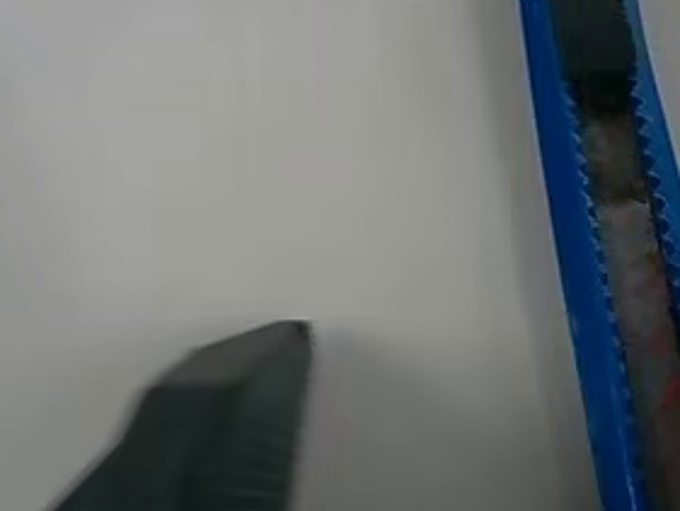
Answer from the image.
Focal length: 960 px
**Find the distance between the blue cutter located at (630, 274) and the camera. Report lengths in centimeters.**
Roughly 10 cm from the viewpoint.

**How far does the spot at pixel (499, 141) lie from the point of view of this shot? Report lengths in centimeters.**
Close to 12 cm.

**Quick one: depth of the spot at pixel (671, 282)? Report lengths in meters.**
Estimated at 0.10 m.

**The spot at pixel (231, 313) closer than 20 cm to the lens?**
Yes.

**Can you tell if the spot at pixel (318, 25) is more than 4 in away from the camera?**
Yes.

